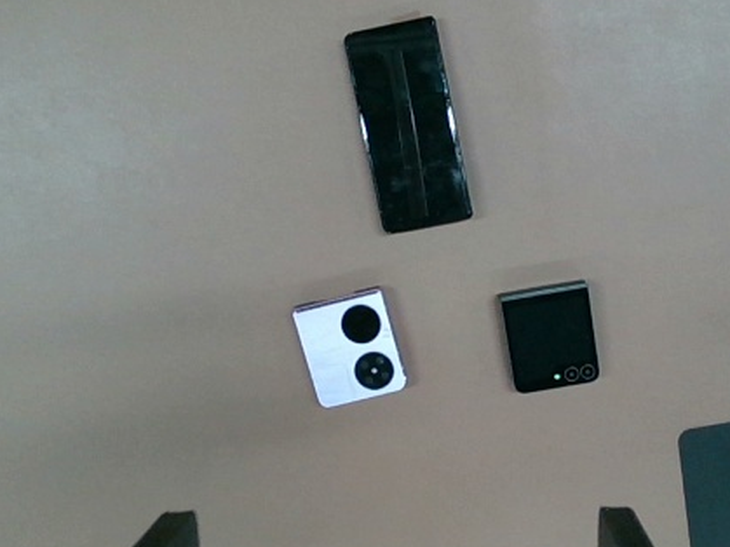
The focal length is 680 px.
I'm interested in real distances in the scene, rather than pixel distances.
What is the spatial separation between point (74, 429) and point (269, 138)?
0.30m

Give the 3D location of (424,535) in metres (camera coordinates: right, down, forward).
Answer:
(0.052, 0.228, 0.586)

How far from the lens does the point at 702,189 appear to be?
1.672 ft

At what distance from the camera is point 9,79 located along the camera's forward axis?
554 millimetres

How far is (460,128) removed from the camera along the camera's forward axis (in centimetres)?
52.4

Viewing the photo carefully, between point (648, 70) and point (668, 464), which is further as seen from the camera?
point (668, 464)

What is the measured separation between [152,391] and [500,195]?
0.33 meters

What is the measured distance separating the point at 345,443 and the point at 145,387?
0.17 metres

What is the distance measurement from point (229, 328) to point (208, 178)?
12.3cm

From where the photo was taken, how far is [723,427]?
0.54 m

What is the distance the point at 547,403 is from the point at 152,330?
33.4 centimetres

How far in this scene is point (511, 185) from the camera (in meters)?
0.53

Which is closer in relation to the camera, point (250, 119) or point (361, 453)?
point (250, 119)

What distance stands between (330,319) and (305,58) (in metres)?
0.20

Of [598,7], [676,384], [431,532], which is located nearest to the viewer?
[598,7]

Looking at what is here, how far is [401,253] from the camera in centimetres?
54.7

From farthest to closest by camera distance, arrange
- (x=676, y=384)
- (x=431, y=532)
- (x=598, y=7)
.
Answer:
(x=431, y=532)
(x=676, y=384)
(x=598, y=7)

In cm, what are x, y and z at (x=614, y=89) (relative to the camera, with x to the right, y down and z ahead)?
(19.4, -14.3, 50.5)

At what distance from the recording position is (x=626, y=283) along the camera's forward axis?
20.86 inches

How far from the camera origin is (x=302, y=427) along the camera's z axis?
0.58 metres

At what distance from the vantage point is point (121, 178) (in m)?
0.56

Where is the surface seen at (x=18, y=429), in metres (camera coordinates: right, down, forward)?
(-0.290, 0.132, 0.606)

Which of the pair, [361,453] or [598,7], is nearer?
[598,7]
